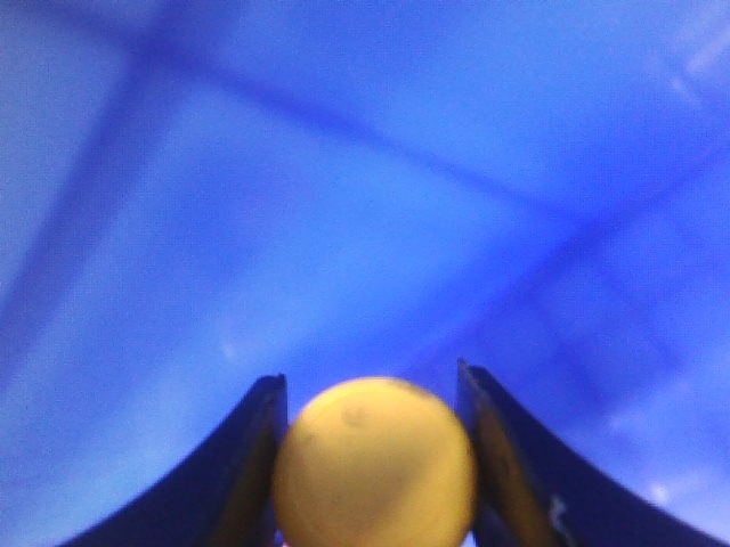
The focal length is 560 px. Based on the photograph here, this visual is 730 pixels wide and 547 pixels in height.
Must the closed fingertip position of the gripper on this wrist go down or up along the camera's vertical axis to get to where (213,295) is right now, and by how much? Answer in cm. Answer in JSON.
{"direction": "up", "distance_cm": 2.4}

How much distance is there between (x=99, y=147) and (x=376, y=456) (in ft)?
0.21

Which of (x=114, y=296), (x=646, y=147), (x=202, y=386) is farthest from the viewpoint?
(x=202, y=386)

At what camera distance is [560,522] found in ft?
0.21

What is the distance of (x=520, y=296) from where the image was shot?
0.17 meters

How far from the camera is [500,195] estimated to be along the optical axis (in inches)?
5.04

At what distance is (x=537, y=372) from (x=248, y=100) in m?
0.12

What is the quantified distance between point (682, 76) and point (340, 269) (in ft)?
0.27

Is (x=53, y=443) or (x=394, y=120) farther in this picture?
(x=53, y=443)

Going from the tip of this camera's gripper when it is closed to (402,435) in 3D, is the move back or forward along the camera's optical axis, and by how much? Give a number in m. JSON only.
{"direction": "back", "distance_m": 0.018}

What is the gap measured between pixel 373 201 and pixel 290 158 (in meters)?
0.02

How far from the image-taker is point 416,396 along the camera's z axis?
0.11 metres

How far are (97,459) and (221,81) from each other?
0.14m

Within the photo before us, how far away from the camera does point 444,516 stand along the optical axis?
0.09m

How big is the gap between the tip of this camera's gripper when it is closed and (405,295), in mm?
43

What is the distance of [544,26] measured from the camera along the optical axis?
9.3 centimetres

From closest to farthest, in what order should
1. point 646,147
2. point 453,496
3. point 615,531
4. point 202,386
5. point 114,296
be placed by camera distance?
point 615,531 → point 453,496 → point 114,296 → point 646,147 → point 202,386

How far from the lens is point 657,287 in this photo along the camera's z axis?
149 millimetres

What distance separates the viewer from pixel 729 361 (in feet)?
0.45

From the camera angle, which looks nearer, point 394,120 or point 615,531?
point 615,531

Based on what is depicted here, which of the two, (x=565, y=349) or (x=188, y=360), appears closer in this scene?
(x=188, y=360)

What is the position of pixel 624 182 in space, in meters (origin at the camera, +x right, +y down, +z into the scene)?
(0.066, -0.019, 0.142)

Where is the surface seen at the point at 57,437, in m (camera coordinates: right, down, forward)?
(-0.080, 0.046, 0.149)

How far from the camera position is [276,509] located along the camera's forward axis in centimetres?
9.0

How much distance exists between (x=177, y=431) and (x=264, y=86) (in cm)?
12.6

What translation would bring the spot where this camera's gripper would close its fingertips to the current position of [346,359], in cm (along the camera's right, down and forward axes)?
(-0.8, -0.1, 5.8)

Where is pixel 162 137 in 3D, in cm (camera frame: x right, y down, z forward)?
(-3.0, -1.8, 8.4)
